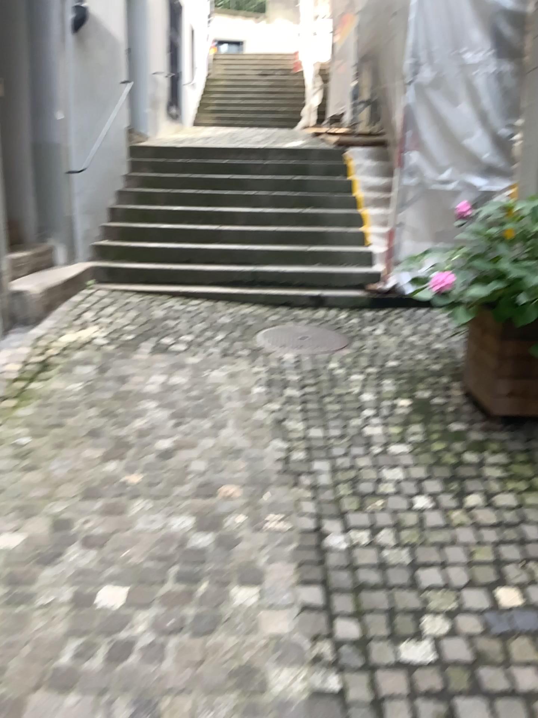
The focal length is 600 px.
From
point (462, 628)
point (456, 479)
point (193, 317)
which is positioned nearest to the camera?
point (462, 628)

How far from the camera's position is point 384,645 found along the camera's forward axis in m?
1.79

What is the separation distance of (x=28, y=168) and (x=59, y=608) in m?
2.83

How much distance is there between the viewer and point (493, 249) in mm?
2695

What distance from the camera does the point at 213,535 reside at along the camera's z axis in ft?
7.31

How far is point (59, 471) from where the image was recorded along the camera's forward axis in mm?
2629

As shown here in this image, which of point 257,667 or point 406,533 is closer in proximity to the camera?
point 257,667

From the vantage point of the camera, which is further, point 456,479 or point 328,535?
point 456,479

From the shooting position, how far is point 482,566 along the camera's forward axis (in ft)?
6.74

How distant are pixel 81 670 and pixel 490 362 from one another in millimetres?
2368

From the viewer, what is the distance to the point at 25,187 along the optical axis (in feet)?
12.2

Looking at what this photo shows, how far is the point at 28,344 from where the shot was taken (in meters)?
3.87

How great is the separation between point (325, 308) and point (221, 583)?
321cm

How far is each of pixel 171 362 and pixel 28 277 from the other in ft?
4.02

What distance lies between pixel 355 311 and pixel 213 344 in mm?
1373

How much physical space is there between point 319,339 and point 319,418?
1204 mm

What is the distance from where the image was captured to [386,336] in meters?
4.33

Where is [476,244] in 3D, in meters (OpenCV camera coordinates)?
(0.96, -0.49, 2.76)

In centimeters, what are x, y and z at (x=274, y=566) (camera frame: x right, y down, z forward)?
(2, 75, 209)

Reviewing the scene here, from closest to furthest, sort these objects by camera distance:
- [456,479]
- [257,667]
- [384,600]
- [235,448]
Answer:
[257,667] → [384,600] → [456,479] → [235,448]

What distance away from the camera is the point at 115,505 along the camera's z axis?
2.40 metres

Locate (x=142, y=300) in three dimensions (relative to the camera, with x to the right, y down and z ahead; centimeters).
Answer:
(-101, -41, 484)

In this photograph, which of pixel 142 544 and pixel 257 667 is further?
pixel 142 544
